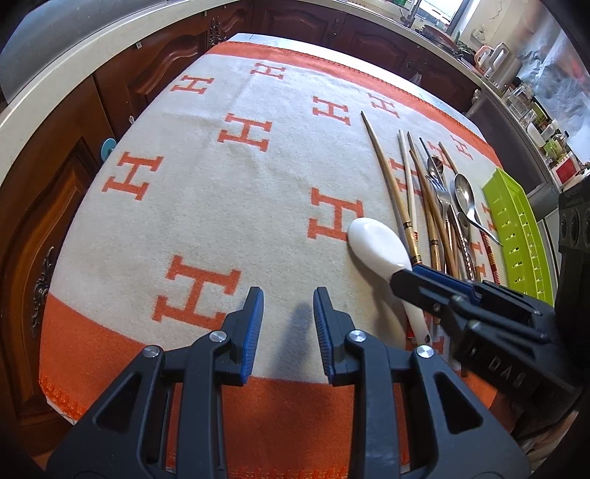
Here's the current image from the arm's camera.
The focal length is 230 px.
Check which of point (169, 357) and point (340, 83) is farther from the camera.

point (340, 83)

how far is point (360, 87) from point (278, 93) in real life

approx. 151 millimetres

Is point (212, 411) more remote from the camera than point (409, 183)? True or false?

false

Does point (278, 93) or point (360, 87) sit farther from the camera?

point (360, 87)

